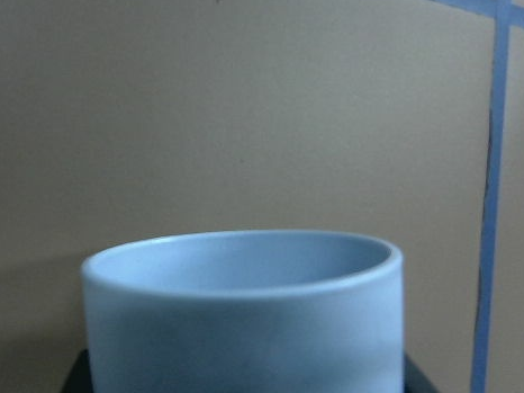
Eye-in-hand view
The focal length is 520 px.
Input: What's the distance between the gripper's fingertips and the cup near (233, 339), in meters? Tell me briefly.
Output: The distance from the fingertips to the cup near (233, 339) is 0.066 meters.
